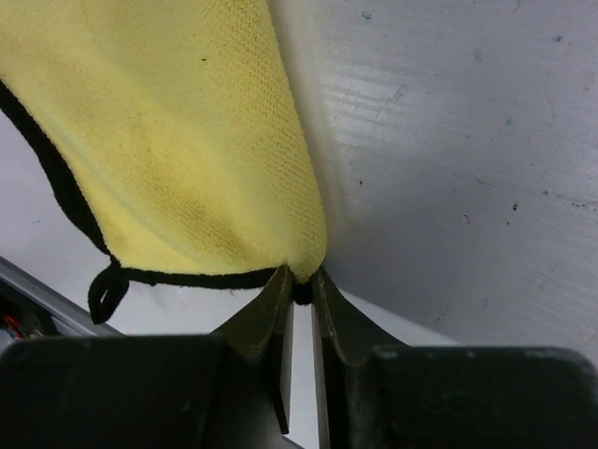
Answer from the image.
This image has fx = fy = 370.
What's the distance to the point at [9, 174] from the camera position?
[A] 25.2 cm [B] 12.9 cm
[A]
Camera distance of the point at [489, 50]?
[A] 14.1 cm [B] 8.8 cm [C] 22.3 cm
[B]
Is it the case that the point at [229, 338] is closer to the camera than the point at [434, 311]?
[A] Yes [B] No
[A]
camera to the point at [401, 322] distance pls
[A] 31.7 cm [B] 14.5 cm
[B]
